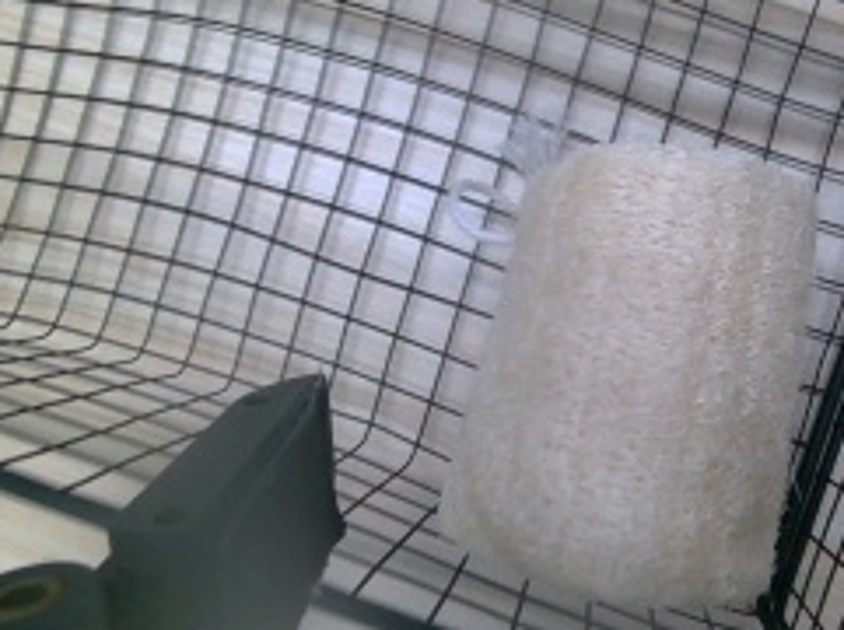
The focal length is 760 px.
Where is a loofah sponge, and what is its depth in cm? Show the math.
Pixel: (618, 484)
Edge pixels: (593, 595), (682, 152)
Size in pixels = √((682 - 593)² + (595 - 152)²) = 452 px
Physical size ≈ 7.6 cm
Distance from the camera = focal length · physical size / size in pixels = 760 · 7.6 / 452 = 12.8 cm
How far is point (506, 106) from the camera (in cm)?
19.1
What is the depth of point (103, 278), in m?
0.206
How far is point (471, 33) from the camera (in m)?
0.192
